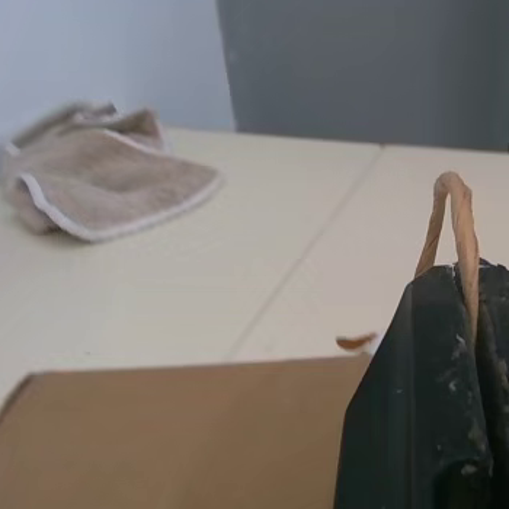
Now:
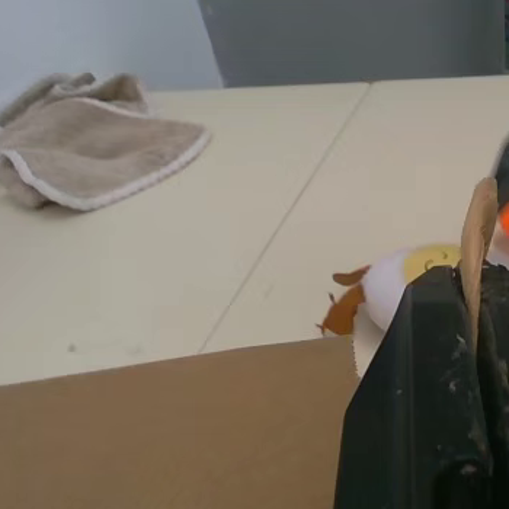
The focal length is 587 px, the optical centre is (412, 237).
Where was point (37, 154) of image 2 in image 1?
[52, 180]
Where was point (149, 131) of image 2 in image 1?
[163, 169]
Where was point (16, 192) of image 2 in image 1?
[25, 216]
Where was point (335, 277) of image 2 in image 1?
[339, 342]
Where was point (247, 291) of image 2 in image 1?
[250, 344]
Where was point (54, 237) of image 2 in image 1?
[59, 266]
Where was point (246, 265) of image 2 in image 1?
[250, 317]
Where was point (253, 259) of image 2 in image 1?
[257, 312]
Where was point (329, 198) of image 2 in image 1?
[336, 258]
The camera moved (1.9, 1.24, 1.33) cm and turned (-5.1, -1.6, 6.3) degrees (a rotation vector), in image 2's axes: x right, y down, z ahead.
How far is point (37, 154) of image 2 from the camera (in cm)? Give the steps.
Same point in image 1: (52, 180)
Lens distortion: small
With the camera's turn undone = (52, 180) rotated by (5.1, 1.6, -6.3) degrees = (64, 167)
Parallax in x = 64 - 37 = 27 px
Pixels from centre = 64 - 412 = -348 px
Depth = (focal length * move right - pixels from centre * move ahead) / parallax = (587 * 1.9 - (-348) * 1.33) / 27 = (1115.3 - (-462.84)) / 27 = 1578.14 / 27 = 58.4 cm
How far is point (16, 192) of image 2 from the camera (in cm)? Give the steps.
Same point in image 1: (25, 216)
Lens distortion: small
With the camera's turn undone = (25, 216) rotated by (5.1, 1.6, -6.3) degrees = (44, 206)
Parallax in x = 44 - 16 = 28 px
Pixels from centre = 44 - 412 = -368 px
Depth = (focal length * move right - pixels from centre * move ahead) / parallax = (587 * 1.9 - (-368) * 1.33) / 28 = (1115.3 - (-489.44)) / 28 = 1604.74 / 28 = 57.3 cm
